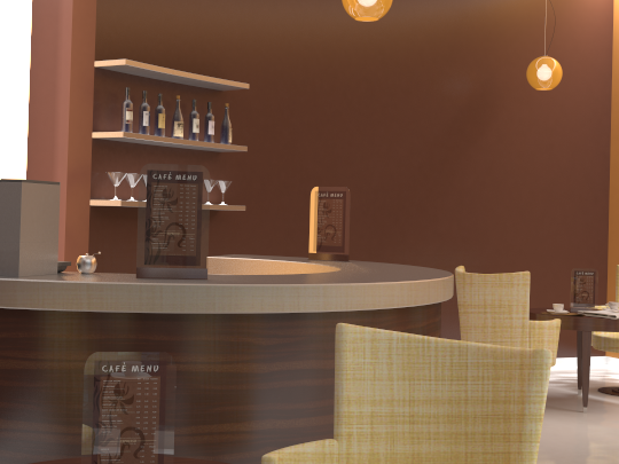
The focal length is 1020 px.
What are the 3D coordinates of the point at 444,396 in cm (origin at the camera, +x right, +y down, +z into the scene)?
(39, 48, 303)

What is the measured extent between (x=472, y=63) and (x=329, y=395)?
589cm

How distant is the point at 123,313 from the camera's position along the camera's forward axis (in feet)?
11.3

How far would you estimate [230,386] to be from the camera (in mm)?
3527

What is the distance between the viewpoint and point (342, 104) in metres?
8.23

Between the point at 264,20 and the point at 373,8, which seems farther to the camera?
the point at 264,20

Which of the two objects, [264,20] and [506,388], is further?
[264,20]

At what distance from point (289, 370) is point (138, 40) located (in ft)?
11.9

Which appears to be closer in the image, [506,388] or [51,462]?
[51,462]

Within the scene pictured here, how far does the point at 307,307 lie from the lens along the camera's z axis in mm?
3603

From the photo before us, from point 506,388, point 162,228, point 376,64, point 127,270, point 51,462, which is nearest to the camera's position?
point 51,462

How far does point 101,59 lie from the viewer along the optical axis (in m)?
6.32

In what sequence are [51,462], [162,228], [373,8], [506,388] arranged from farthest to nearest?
[373,8] > [162,228] > [506,388] > [51,462]

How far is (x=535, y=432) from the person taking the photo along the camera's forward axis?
2628 mm

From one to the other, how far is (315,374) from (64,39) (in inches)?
175

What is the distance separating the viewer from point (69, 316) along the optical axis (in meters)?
3.42

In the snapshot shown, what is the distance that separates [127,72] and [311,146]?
1.96 meters

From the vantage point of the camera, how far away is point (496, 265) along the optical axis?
30.4 feet

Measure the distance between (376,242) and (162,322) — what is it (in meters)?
5.17

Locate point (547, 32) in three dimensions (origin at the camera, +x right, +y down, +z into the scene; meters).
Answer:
(2.21, -1.85, 9.49)

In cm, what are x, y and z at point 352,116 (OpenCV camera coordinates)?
(35, -95, 831)

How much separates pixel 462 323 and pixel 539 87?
248cm

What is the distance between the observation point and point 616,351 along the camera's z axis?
8154mm
